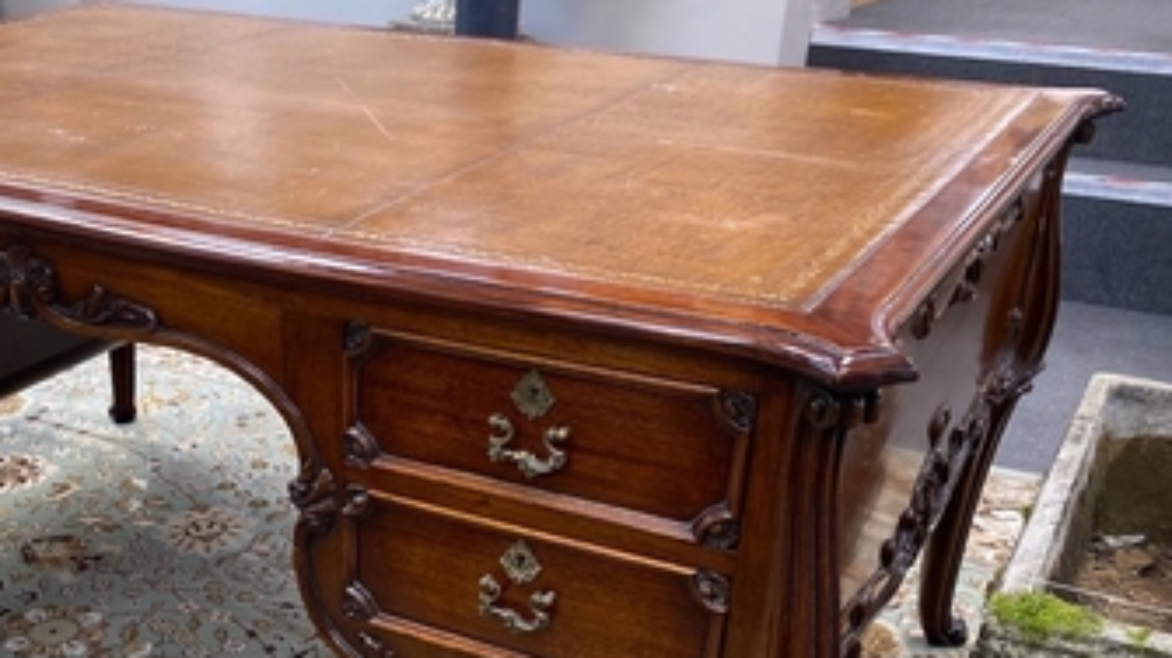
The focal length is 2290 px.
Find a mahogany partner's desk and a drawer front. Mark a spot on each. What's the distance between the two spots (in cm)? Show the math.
Mahogany partner's desk: at (418, 327), depth: about 218.9 cm
Drawer front: at (554, 428), depth: about 216.9 cm
Difference in the image plane: about 16.2 cm
Depth difference = 218.9 - 216.9 = 2.0 cm
Total distance = sqrt(difference in the image plane^2 + depth difference^2) = sqrt(16.2^2 + 2.0^2) = 16.3 cm
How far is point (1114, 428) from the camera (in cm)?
276.1
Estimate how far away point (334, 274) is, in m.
2.189
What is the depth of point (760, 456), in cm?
207.1
